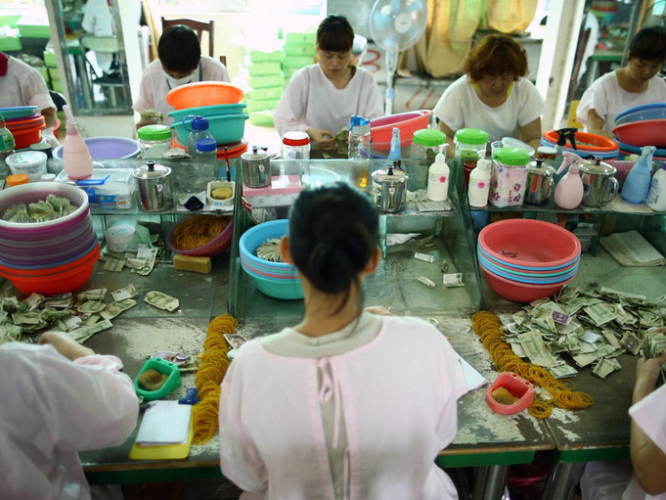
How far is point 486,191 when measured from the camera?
238 centimetres

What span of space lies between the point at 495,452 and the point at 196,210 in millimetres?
1571

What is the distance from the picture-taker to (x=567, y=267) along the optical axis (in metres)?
2.19

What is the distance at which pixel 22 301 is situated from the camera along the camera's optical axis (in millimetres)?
2215

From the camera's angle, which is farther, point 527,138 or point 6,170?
point 527,138

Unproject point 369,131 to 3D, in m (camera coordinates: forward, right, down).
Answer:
(3.06, 0.21, -0.68)

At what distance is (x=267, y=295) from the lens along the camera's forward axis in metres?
2.31

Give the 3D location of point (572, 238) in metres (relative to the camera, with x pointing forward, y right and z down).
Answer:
(2.33, 1.06, -0.05)

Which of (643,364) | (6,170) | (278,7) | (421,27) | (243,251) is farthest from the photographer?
(278,7)

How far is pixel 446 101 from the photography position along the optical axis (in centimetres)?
378

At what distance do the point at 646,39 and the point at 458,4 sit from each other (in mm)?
3684

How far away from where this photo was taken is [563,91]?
6.12 metres

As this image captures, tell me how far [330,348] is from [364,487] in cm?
40

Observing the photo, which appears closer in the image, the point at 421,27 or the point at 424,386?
the point at 424,386

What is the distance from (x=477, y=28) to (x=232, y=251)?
239 inches

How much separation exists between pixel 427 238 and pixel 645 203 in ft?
3.43

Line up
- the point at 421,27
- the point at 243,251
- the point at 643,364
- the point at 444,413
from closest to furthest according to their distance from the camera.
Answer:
the point at 444,413 → the point at 643,364 → the point at 243,251 → the point at 421,27

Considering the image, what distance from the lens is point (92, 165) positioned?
246 centimetres

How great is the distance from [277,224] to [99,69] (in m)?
4.14

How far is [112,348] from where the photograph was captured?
79.1 inches

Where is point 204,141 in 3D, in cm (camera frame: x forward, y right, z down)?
(260, -62, -53)

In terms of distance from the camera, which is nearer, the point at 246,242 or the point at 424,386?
the point at 424,386

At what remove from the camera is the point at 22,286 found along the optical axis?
2.18 m
